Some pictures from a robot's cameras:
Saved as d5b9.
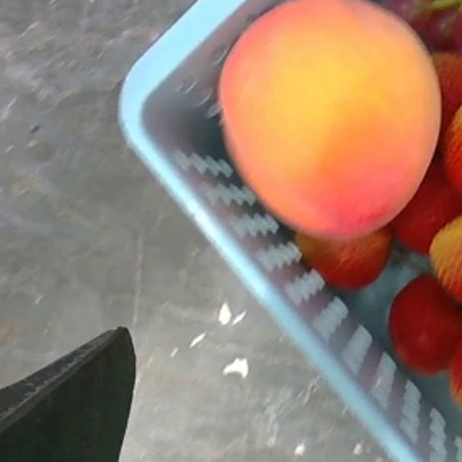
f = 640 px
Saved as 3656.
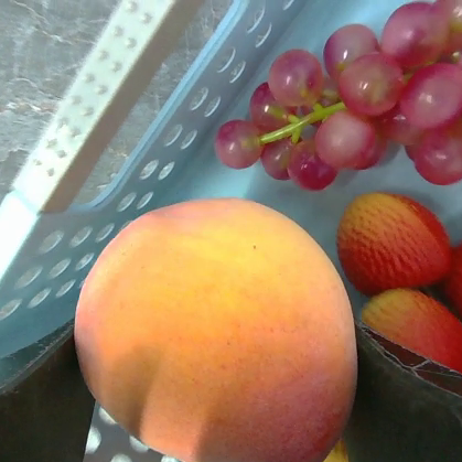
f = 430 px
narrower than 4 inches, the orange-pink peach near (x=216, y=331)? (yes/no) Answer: yes
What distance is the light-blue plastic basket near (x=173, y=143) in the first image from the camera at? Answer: approximately 9 inches
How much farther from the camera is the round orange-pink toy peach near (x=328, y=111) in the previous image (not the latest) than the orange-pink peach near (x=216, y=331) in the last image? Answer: 4 inches
